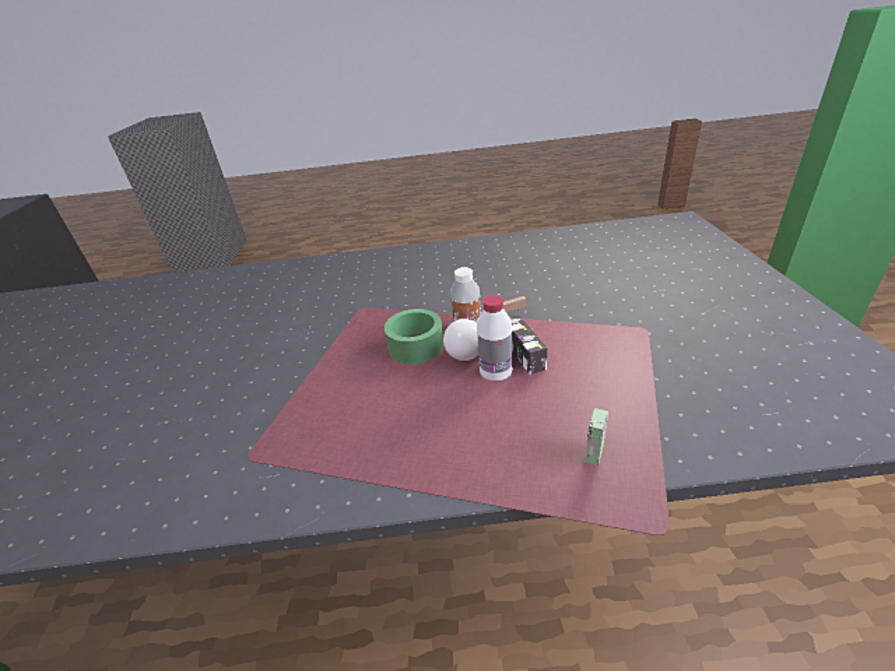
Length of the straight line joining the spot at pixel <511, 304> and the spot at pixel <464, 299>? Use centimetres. 12.6cm
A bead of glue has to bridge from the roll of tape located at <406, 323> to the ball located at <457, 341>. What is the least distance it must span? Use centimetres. 1.1cm
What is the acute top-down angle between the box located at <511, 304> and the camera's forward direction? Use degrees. 72°
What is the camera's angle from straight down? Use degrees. 55°
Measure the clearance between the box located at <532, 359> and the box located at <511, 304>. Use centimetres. 7.9cm
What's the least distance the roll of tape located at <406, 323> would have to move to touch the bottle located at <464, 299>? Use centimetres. 3.0cm
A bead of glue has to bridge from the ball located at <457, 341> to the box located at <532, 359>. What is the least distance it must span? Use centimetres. 4.2cm
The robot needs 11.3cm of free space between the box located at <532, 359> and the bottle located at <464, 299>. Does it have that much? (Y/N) N
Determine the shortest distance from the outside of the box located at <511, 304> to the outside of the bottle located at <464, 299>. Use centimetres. 4.4cm
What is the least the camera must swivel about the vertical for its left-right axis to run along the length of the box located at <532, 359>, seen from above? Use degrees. 72°
